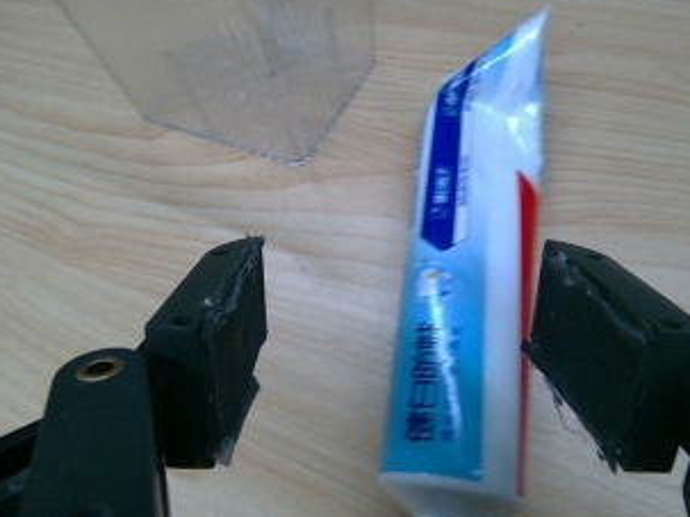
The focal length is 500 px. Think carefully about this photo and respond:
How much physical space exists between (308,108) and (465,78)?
0.06 metres

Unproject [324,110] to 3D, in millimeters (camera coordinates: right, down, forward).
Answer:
(-9, -65, 218)

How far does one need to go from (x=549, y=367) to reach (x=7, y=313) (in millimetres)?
209

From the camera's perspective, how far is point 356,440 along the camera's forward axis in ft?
0.52

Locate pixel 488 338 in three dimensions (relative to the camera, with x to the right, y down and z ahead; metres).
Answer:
(0.039, 0.021, 0.132)

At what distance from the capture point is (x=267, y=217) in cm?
20.9

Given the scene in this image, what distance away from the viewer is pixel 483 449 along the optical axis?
120 mm

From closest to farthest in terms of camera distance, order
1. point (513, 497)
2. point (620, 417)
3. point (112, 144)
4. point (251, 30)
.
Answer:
point (620, 417)
point (513, 497)
point (251, 30)
point (112, 144)

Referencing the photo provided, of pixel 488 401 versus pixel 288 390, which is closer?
pixel 488 401

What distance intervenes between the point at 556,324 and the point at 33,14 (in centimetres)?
38.1

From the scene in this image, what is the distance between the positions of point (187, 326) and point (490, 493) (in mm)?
88

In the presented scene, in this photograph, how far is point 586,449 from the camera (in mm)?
147

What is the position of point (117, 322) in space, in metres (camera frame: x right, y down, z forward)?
(-0.088, 0.025, 0.194)

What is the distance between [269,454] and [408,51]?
0.20 metres

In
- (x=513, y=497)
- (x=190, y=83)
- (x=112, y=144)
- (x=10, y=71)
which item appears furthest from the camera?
(x=10, y=71)

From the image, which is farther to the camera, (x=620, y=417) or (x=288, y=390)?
(x=288, y=390)

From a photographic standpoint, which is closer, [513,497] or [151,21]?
[513,497]

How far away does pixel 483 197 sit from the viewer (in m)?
0.16

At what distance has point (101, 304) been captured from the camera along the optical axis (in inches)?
7.86

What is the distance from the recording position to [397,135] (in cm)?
22.2

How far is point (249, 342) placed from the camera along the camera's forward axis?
0.09m

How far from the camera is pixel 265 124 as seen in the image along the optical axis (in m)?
0.20

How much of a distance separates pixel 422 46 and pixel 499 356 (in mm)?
180
